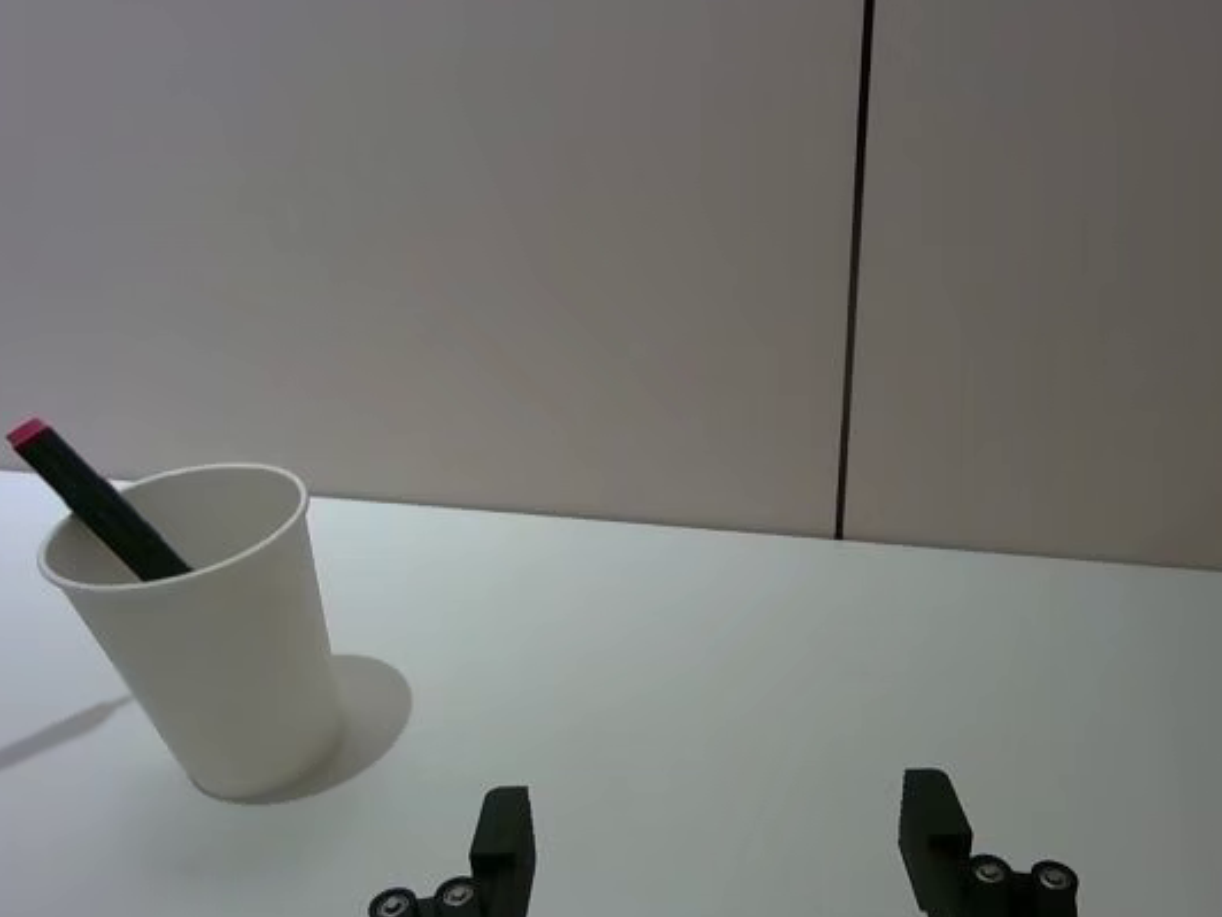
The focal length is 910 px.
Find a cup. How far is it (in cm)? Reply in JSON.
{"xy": [223, 656], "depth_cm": 31.9}
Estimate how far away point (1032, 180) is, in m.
0.39
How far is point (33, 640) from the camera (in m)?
0.45
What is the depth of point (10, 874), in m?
0.34
